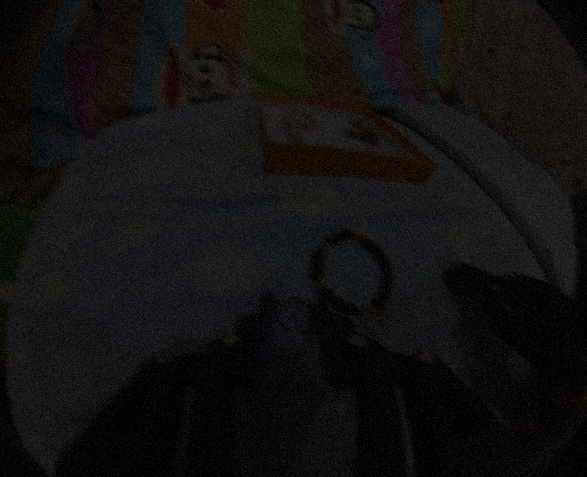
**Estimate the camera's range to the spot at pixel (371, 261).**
Roughly 156 mm

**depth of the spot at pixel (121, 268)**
Roughly 118 mm

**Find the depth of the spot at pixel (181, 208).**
Roughly 161 mm

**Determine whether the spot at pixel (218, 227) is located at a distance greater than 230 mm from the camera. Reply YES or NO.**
NO

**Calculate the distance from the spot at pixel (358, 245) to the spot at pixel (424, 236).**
Roughly 74 mm

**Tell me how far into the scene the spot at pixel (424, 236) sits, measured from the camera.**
Roughly 183 mm

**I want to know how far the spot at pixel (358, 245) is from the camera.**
Roughly 165 mm

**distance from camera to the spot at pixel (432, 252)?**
Roughly 172 mm

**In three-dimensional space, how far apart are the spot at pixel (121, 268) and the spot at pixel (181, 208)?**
Roughly 67 mm

